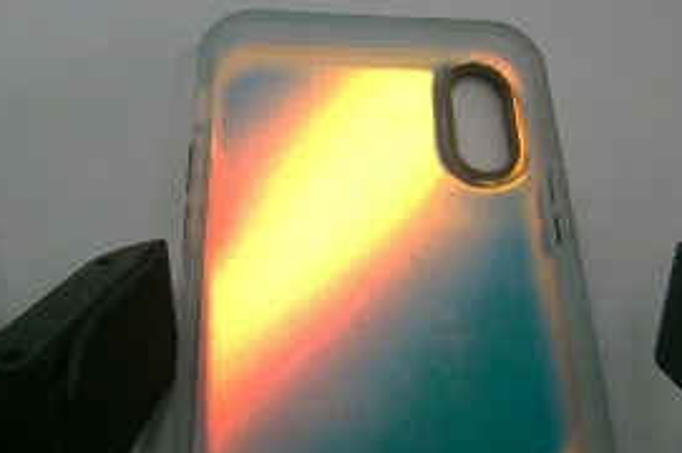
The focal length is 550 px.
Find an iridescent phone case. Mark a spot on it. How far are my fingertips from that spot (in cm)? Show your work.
Where the fingertips would meet: at (409, 290), depth ≈ 11.2 cm
Iridescent phone case: at (381, 323), depth ≈ 10.4 cm
Ahead = object depth − fingertip depth = 10.4 − 11.2 = -0.8 cm
Right of the fingertips ≈ -0.6 cm
Down from the fingertips ≈ 0.6 cm
Total distance = √(ahead² + right² + down²) = √((-0.8)² + (-0.6)² + 0.6²) = 1.2 cm
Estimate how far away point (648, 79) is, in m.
0.135
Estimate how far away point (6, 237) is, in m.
0.100
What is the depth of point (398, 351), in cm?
10.2
